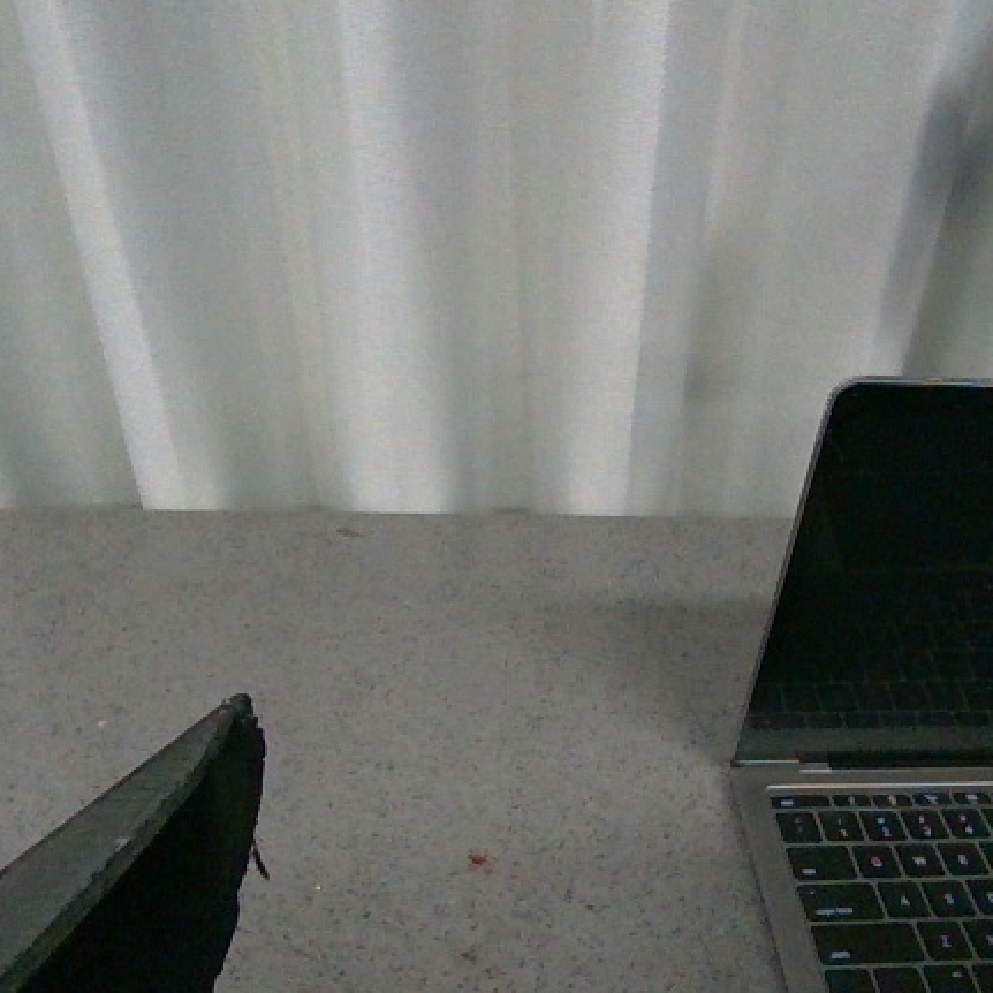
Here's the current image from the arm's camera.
sideways move to the keyboard near (920, 892) (millimeters)	right by 140
vertical error from the gripper axis to the keyboard near (920, 892), wrist view (millimeters)	down by 243
